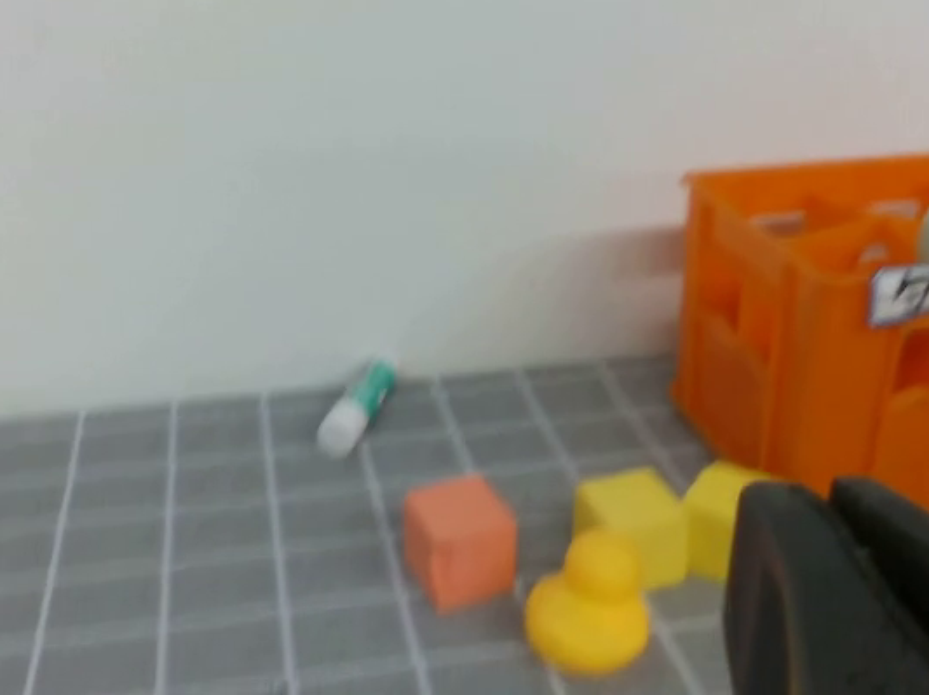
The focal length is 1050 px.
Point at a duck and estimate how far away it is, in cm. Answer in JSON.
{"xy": [584, 612], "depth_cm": 40.1}
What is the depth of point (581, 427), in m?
0.558
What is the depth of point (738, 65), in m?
0.557
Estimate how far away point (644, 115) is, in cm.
56.2
